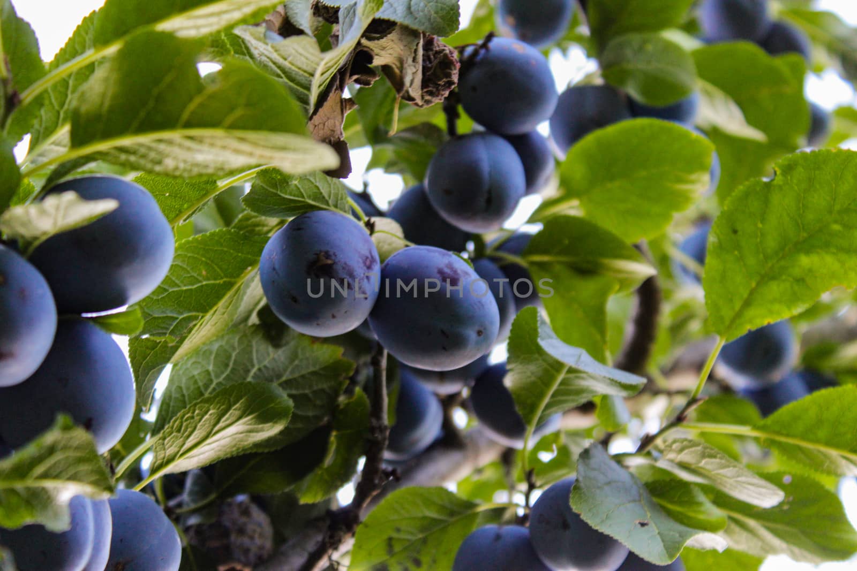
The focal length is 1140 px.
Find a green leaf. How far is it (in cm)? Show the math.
Pixel: (265, 366)
Edge pixels: (171, 375), (352, 372)
Size in the image = sqrt((352 - 171)^2 + (375 - 372)^2) = 181 px
Real size: about 5.2 cm
Distance = focal length * real size / size in the image = 1140 * 5.2 / 181 = 32.8 cm
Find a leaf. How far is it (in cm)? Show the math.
Pixel: (632, 177)
Edge pixels: (535, 213), (711, 155)
Size in the image = sqrt((711 - 535)^2 + (213 - 155)^2) = 185 px
Real size: about 6.1 cm
Distance = focal length * real size / size in the image = 1140 * 6.1 / 185 = 37.6 cm
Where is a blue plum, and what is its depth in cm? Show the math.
Pixel: (107, 248)
Edge pixels: (59, 312), (150, 195)
Size in the image = sqrt((150 - 59)^2 + (312 - 195)^2) = 148 px
Real size: about 3.1 cm
Distance = focal length * real size / size in the image = 1140 * 3.1 / 148 = 23.9 cm
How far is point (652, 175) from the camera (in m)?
0.371
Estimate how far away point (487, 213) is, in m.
0.350
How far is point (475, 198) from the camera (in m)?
0.347
